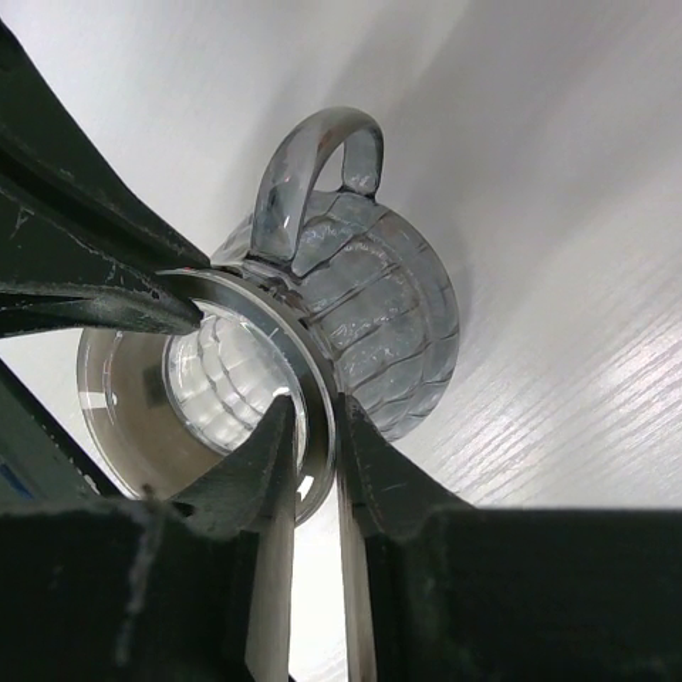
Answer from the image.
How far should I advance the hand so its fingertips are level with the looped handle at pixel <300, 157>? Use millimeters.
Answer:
In the gripper's forward direction, the gap from the tips to the looped handle at pixel <300, 157> measures 57 mm.
